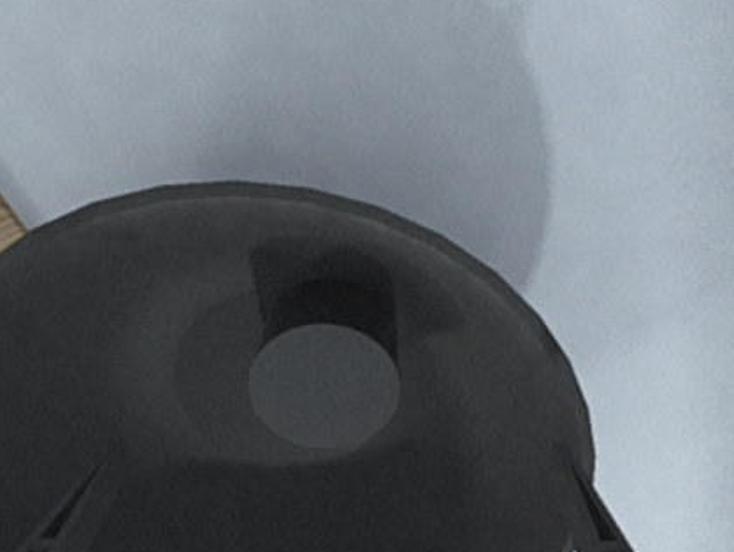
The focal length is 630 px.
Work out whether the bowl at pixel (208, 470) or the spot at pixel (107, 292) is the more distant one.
the bowl at pixel (208, 470)
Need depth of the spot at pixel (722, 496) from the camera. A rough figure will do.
21 cm
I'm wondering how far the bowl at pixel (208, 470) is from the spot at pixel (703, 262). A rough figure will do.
16 cm
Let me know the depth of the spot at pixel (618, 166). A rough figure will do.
16 cm
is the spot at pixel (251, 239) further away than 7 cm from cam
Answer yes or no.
yes
